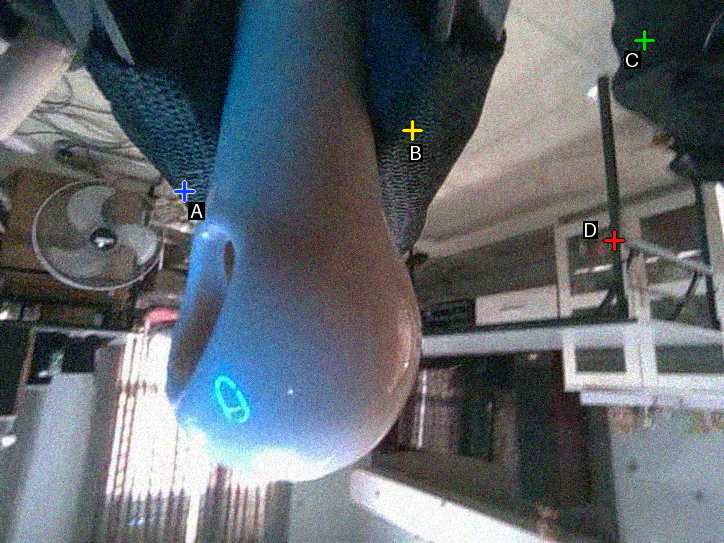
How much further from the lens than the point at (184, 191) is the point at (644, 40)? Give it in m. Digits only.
0.814
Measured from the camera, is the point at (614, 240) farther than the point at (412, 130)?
yes
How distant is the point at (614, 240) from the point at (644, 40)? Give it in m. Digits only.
0.424
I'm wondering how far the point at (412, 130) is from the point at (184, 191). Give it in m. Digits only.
0.032
